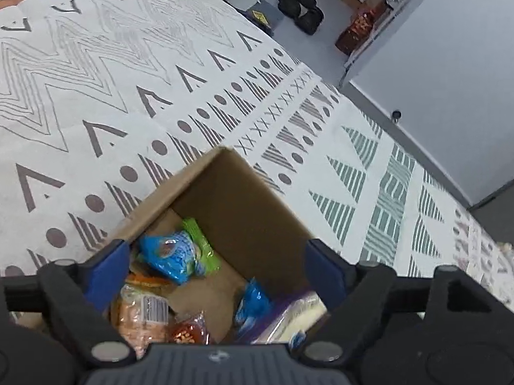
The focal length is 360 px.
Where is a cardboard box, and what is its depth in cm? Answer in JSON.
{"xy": [258, 239], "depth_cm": 26.8}
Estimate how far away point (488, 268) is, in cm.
50.5
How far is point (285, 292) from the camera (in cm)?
27.8
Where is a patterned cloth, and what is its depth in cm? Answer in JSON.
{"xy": [6, 113], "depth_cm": 29.2}
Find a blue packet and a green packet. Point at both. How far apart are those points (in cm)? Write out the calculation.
Blue packet: at (171, 254), depth ~ 25.7 cm
Green packet: at (206, 261), depth ~ 27.7 cm
Gap across the image ~ 2.7 cm
Depth gap = 27.7 - 25.7 = 2.0 cm
Distance = sqrt(gap across the image**2 + depth gap**2) = sqrt(2.7**2 + 2.0**2) = 3.4 cm
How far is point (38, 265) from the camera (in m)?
0.23
